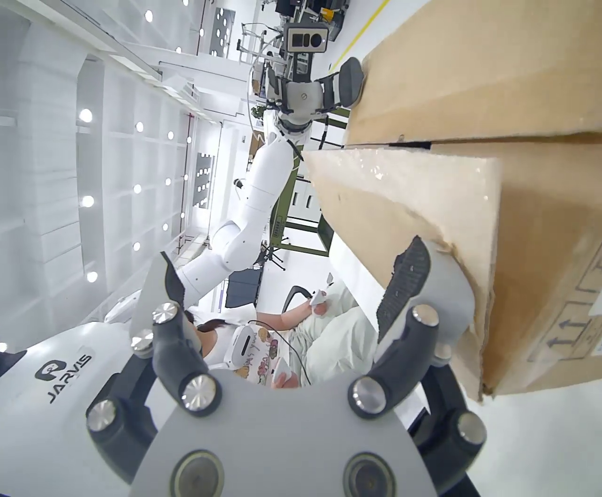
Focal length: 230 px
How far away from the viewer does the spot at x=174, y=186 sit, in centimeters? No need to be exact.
652 centimeters.
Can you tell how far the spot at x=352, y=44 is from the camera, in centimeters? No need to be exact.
236 centimeters.
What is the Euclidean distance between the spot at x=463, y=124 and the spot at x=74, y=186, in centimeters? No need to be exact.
554 centimeters.
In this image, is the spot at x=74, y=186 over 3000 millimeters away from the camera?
Yes.
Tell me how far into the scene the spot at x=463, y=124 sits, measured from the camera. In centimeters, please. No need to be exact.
13 centimeters.
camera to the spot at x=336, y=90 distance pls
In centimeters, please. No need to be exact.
30 centimeters.
